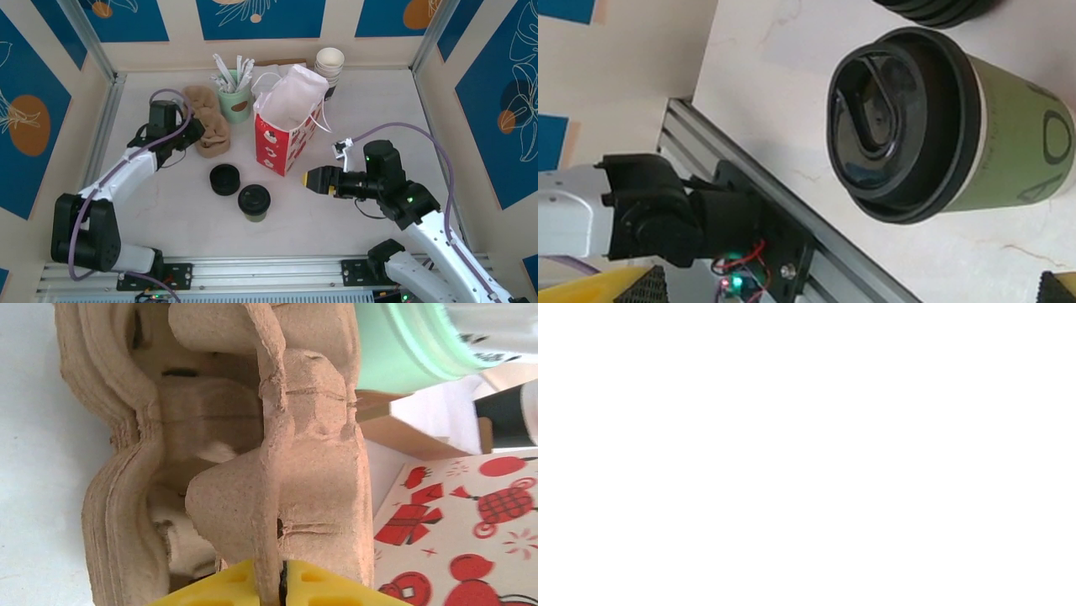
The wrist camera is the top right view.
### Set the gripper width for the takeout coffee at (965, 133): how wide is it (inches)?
3in

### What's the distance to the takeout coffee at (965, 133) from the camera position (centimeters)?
23cm

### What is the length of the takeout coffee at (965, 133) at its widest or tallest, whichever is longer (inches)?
5in

